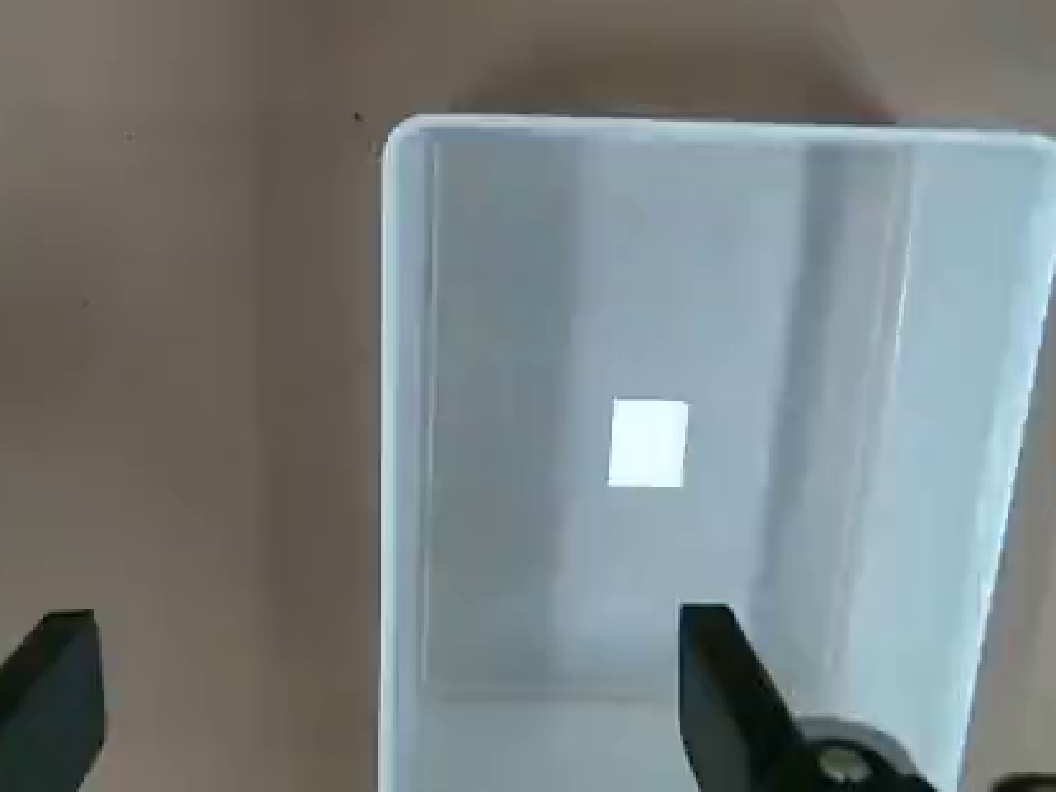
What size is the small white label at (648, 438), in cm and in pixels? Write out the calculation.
Real span ≈ 4.3 cm
Edge pixels: (648, 399), (648, 486)
Apparent span = 486 - 399 = 87 px
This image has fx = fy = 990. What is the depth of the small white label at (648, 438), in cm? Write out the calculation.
Depth = focal length · real span / apparent span = 990 · 4.3 / 87 = 48.9 cm
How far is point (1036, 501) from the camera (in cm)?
47.2
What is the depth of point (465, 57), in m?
0.423
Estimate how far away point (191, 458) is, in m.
0.470
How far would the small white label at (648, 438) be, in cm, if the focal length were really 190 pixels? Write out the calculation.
Depth = focal length · real span / apparent span = 190 · 4.3 / 87 = 9.4 cm
